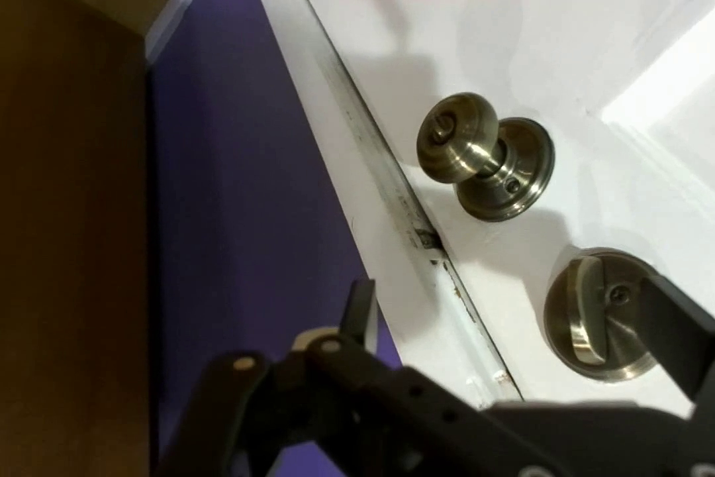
Before the grasp: does the round knob seen at (458, 131) fit within a 10 centimetres grip aperture?
A: No
B: Yes

B

